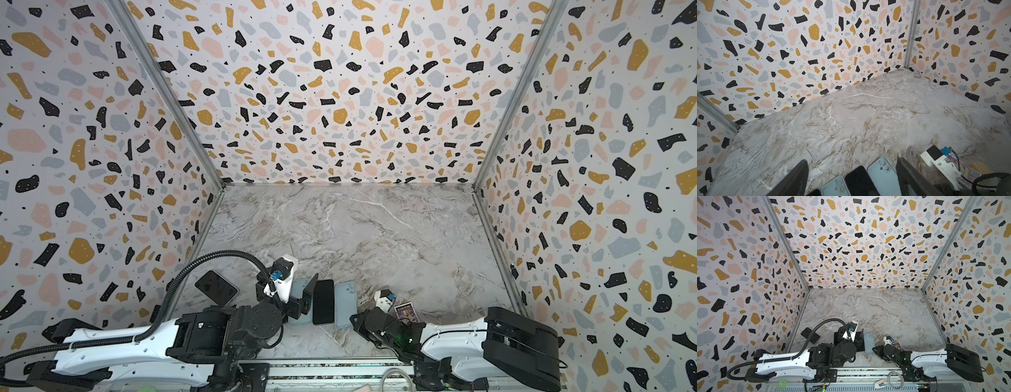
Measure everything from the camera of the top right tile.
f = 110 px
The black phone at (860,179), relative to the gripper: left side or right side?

right

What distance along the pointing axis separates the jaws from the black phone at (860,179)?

about 0.144 m

